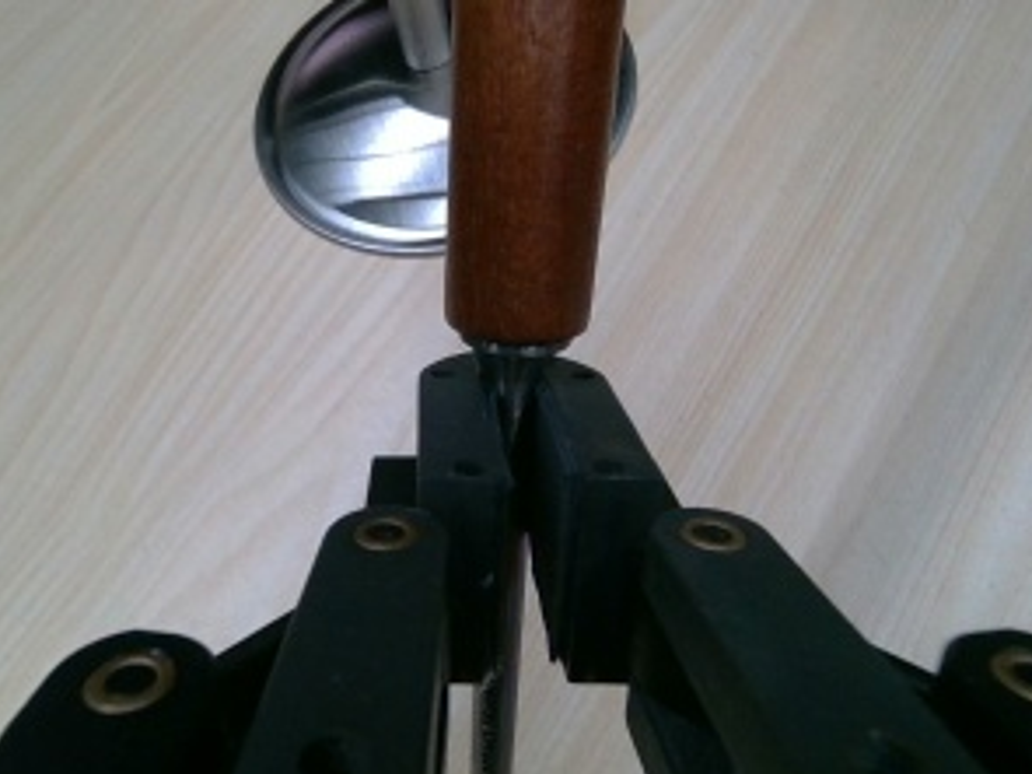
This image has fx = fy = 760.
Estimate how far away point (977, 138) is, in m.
0.248
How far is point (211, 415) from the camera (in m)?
0.260
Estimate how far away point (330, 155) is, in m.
0.289
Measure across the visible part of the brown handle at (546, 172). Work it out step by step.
Physical size ≈ 1.8 cm
Opposite edges: (452, 170), (602, 174)
Size in pixels = √((602 − 452)² + (174 − 170)²) = 150 px
